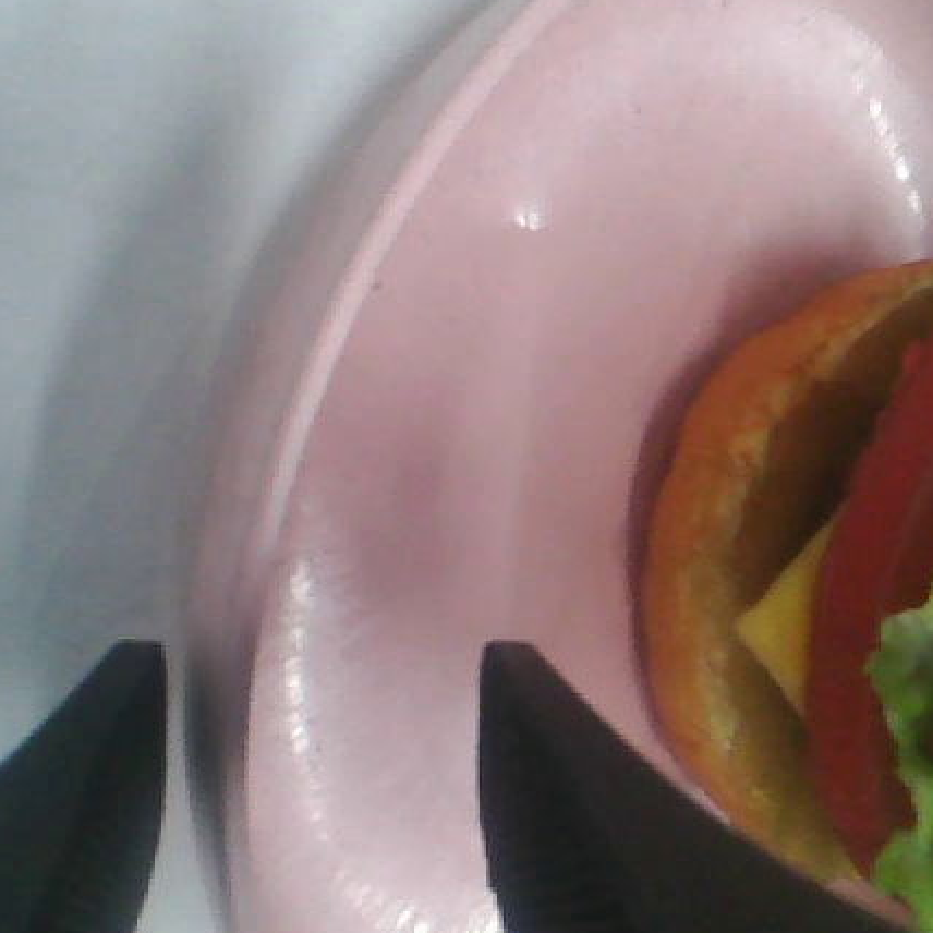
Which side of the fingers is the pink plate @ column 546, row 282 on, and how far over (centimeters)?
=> 3.4 cm to the right
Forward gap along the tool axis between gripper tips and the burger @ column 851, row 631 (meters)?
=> 0.023 m
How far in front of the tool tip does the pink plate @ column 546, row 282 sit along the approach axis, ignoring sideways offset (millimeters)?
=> 59 mm
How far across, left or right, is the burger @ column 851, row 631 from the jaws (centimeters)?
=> 6.9 cm to the right
